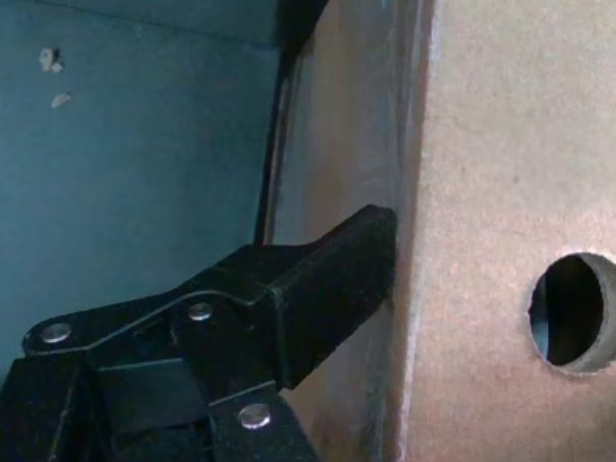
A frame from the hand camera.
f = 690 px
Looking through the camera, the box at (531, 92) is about 10.9 cm away.
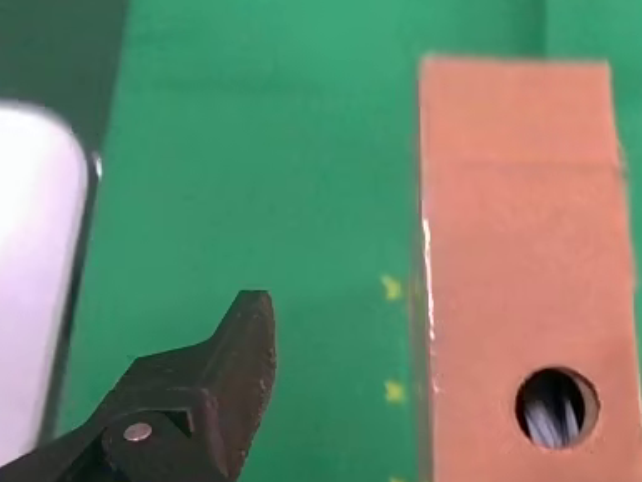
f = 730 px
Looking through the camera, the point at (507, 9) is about 48.0 cm away.
